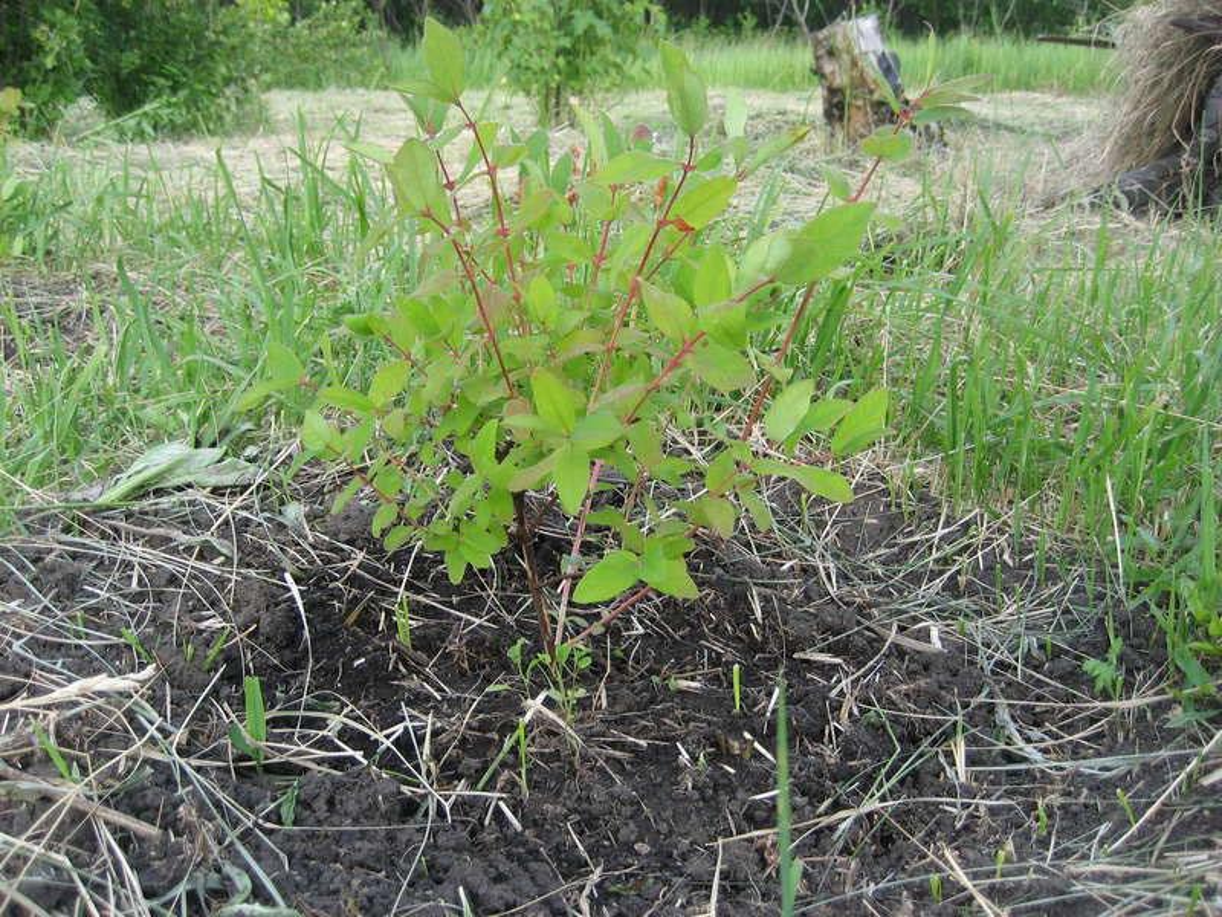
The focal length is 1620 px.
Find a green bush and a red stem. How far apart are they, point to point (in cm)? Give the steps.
Green bush: pixel (591, 350), depth ≈ 113.5 cm
Red stem: pixel (642, 269), depth ≈ 112.0 cm
Offset across the image ≈ 6.5 cm
Depth offset = 113.5 − 112.0 = 1.5 cm
Distance = √(offset across the image² + depth offset²) = √(6.5² + 1.5²) = 6.7 cm
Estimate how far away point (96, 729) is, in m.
1.178
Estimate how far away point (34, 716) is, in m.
1.183
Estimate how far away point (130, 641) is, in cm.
125.6
